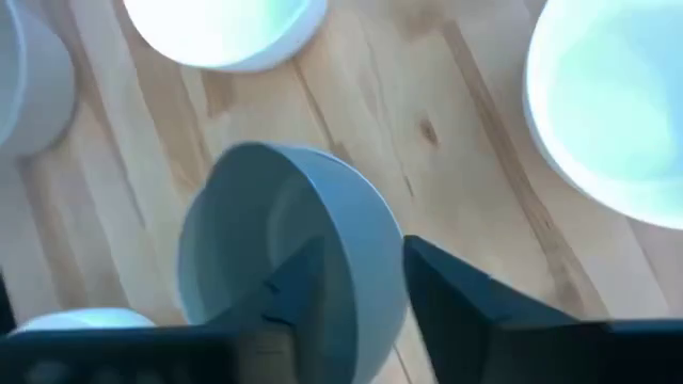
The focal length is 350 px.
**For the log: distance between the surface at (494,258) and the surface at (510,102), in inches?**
The distance is about 4.2 in.

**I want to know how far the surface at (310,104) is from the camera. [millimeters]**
About 273 mm from the camera.

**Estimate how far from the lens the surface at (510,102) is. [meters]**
It's roughly 0.237 m from the lens.

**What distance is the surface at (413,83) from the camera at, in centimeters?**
That's 25.3 cm.

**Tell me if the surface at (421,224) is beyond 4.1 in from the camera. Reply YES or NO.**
YES

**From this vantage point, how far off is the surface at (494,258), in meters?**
Maybe 0.241 m.

